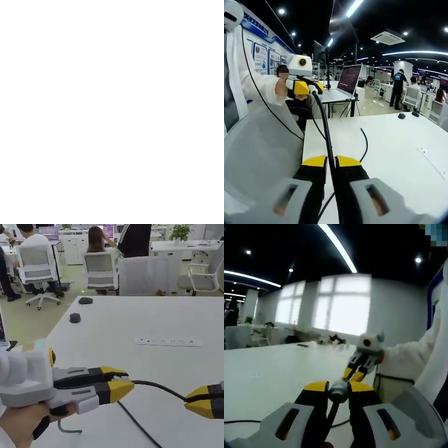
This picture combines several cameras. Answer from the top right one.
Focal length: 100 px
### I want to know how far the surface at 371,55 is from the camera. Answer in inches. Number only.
185.8

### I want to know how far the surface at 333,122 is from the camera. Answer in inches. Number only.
25.5

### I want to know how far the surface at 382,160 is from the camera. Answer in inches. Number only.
13.5

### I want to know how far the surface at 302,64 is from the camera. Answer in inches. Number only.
10.0

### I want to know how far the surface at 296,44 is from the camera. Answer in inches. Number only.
133.5

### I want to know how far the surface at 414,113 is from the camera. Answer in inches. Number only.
31.1

